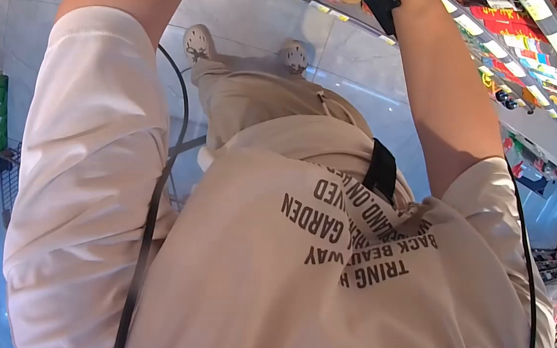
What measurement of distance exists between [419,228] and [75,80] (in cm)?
34.7

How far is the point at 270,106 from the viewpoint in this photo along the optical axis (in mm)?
519

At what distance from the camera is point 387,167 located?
38.3 centimetres

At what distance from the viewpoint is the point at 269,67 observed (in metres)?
1.341

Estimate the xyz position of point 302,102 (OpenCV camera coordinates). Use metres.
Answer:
(0.044, -0.128, 0.535)

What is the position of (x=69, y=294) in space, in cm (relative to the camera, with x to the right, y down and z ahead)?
(-9.8, 6.2, 11.2)

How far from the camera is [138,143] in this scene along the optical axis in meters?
0.167

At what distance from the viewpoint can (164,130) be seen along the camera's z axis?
20.2 cm

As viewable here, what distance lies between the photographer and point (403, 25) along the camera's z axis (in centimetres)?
28.0

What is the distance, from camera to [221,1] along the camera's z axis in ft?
3.591

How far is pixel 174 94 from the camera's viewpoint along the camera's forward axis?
49.74 inches

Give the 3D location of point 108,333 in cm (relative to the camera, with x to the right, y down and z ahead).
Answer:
(-7.8, 8.1, 11.4)

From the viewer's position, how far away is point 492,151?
0.854ft
